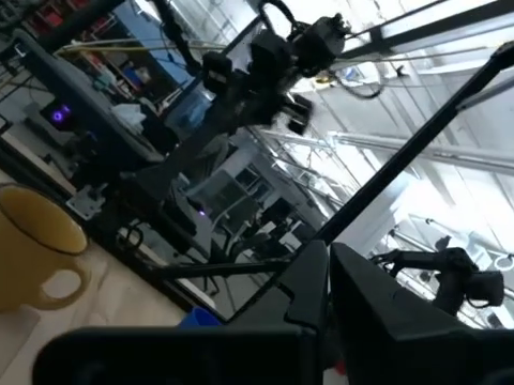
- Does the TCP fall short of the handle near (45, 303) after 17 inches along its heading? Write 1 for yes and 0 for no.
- 0
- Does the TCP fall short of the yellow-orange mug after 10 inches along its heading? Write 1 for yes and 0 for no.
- 0
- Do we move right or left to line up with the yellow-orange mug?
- left
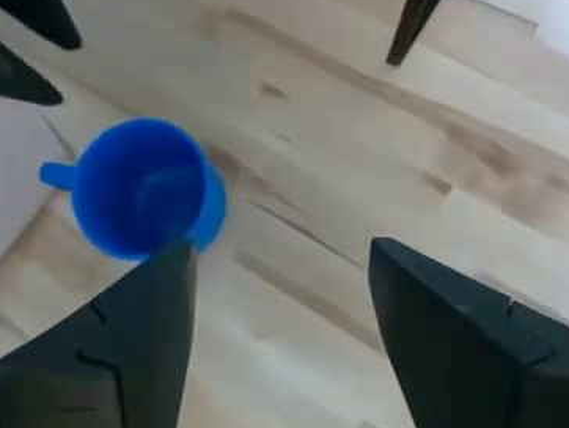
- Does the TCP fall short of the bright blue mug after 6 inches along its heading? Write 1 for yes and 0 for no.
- 1
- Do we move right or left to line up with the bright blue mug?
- left
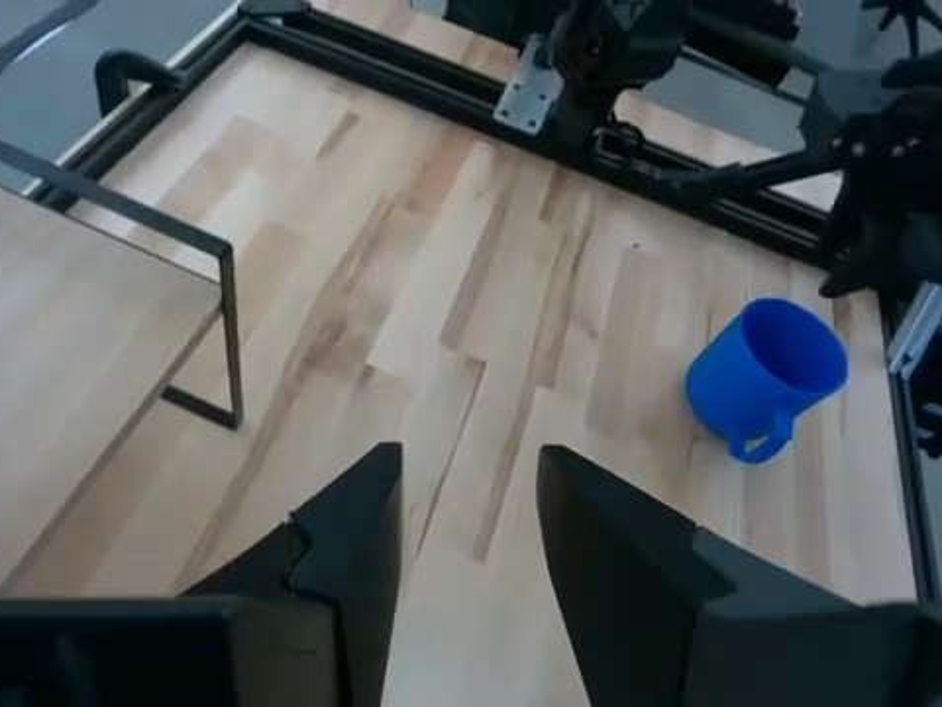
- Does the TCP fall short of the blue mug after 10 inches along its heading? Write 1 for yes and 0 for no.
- 1
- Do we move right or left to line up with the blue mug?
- right
